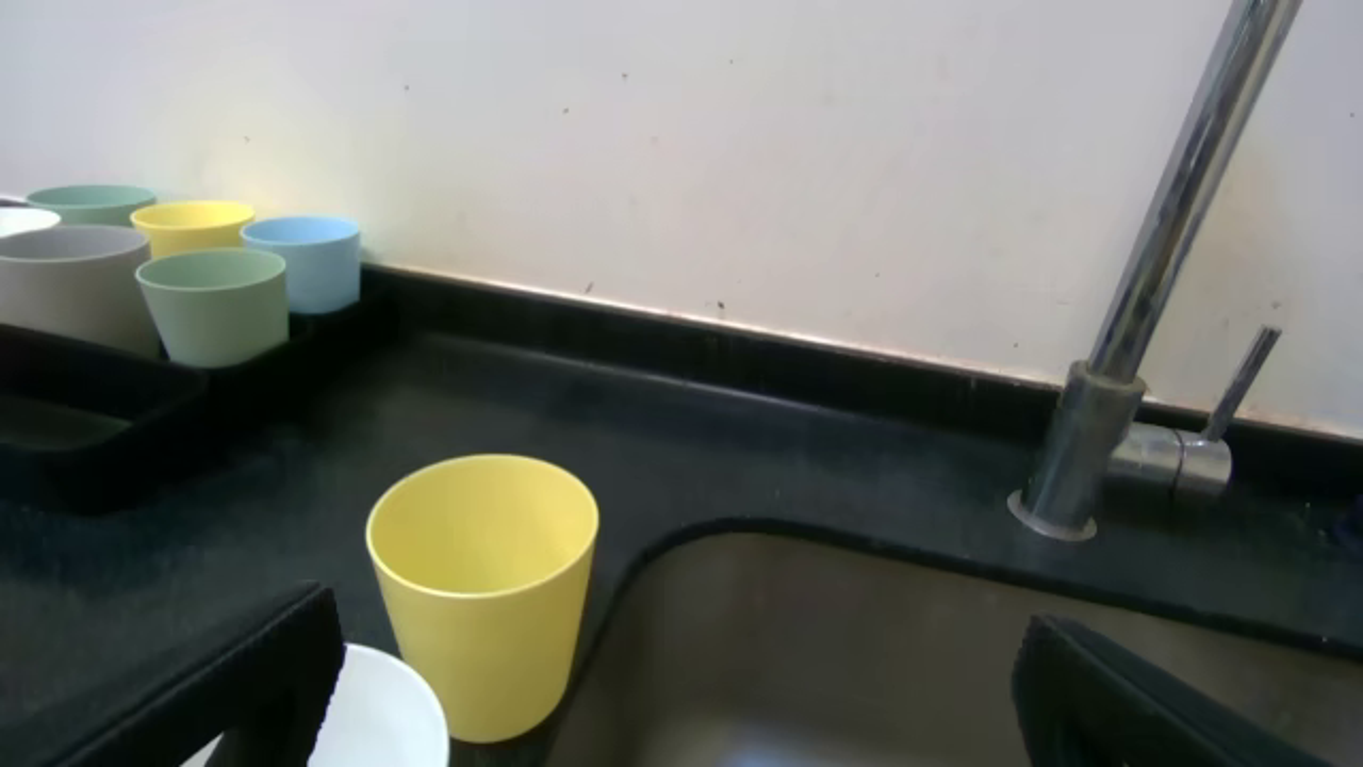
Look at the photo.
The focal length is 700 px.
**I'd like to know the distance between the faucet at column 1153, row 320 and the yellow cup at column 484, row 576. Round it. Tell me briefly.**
Roughly 34cm.

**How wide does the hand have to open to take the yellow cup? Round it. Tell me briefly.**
Close to 7cm.

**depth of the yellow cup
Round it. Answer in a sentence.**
It's about 28cm away.

